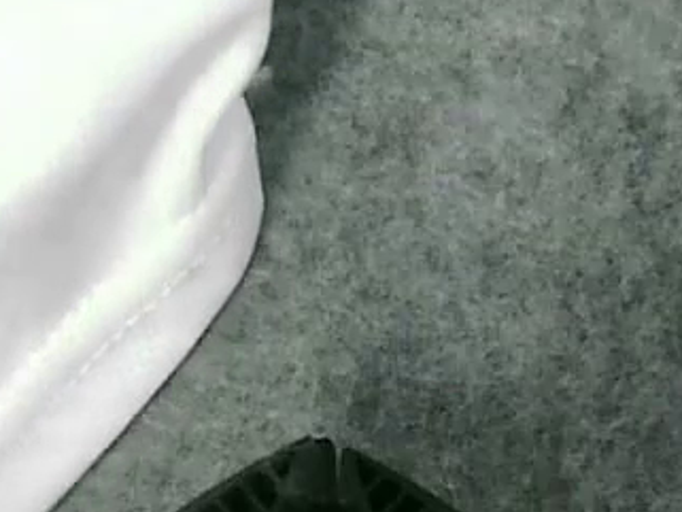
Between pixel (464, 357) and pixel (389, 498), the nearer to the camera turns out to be pixel (389, 498).
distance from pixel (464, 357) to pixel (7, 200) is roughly 8 cm
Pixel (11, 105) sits 15 cm from the camera.
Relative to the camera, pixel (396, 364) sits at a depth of 16 cm.
